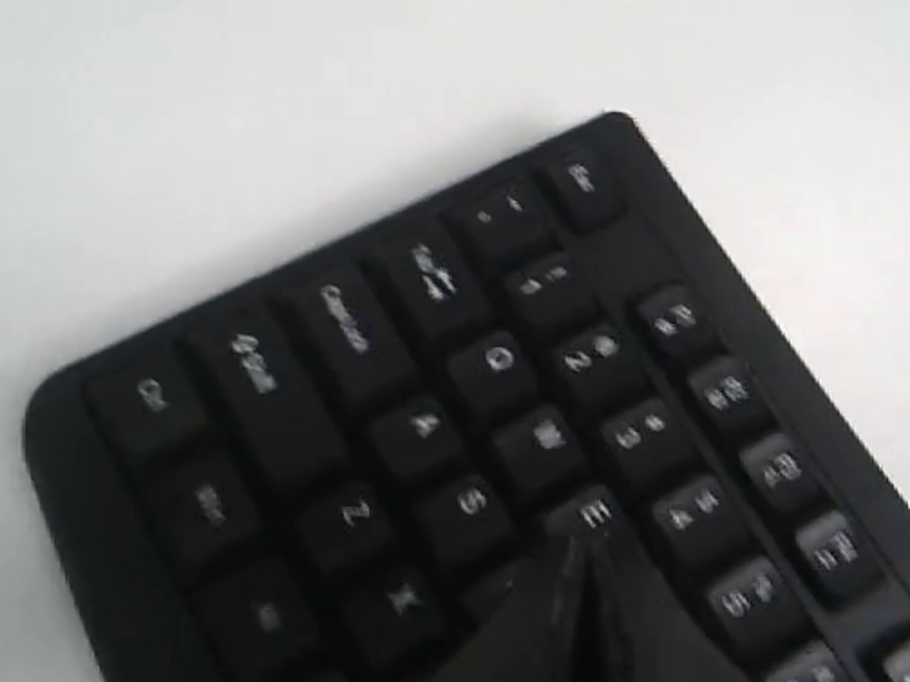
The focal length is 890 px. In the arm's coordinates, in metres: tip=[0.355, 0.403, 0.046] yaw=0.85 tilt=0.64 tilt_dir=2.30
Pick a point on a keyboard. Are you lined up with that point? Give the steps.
Keyboard: pixel (299, 483)
Where the gripper would land if it went straight down: (548, 650)
Gap right in the image ≈ -0.048 m
Gap up in the image ≈ 0.029 m
Image right, in the arm's axes = (cos(yaw), sin(yaw)) = (cos(0.85), sin(0.85)) = (0.660, 0.751)
Image up, in the arm's axes = (-sin(yaw), cos(yaw)) = (-0.751, 0.660)
Move = gap right × image right + gap up × image up = -0.048 × (0.660, 0.751) + 0.029 × (-0.751, 0.660) = (-0.053, -0.017) m
New position = tip + move = (0.355, 0.403) + (-0.053, -0.017) = (0.302, 0.386) m
Length of the move = √((-0.053)² + (-0.017)²) = 0.056 m
Lined up (within 0.02 m)? 0.056 ≥ 0.02, so no
